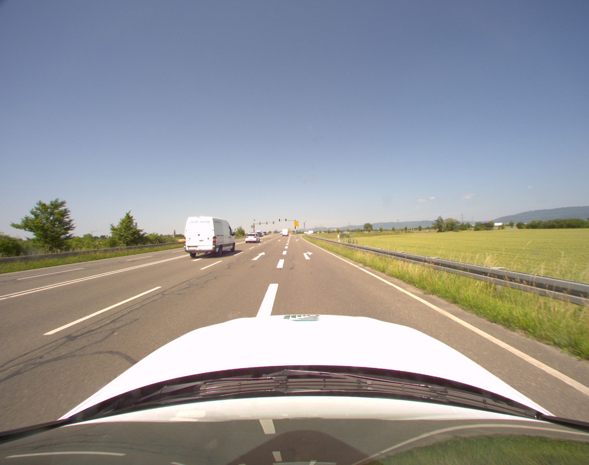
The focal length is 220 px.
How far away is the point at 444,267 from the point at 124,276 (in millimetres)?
10680

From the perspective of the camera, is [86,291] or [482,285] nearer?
[482,285]

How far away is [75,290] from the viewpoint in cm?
627

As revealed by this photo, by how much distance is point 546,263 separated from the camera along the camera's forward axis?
43.0ft

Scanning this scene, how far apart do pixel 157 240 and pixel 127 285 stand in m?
31.5

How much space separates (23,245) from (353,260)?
25046 millimetres

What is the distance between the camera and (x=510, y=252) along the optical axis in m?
20.6

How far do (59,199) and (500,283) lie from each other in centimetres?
3038

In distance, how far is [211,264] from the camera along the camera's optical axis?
10935 mm

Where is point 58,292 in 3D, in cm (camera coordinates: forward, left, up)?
(605, 658, -166)

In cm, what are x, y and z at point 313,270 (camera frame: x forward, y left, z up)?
(894, -62, -157)

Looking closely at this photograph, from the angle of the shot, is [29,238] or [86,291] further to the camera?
[29,238]

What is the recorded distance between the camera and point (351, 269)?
9002 mm

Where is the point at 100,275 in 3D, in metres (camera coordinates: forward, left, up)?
(8.64, 7.79, -1.71)

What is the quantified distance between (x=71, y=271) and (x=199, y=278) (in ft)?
26.2

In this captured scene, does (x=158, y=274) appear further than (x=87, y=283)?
Yes

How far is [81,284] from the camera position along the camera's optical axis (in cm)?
702

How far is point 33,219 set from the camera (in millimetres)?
18642

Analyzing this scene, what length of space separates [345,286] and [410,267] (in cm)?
279

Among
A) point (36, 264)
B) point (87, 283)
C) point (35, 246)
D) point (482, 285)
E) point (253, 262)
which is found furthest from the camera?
point (35, 246)

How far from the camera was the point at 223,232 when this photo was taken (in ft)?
51.4

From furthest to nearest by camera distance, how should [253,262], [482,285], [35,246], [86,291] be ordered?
[35,246] → [253,262] → [86,291] → [482,285]

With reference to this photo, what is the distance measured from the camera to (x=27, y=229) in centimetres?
1888
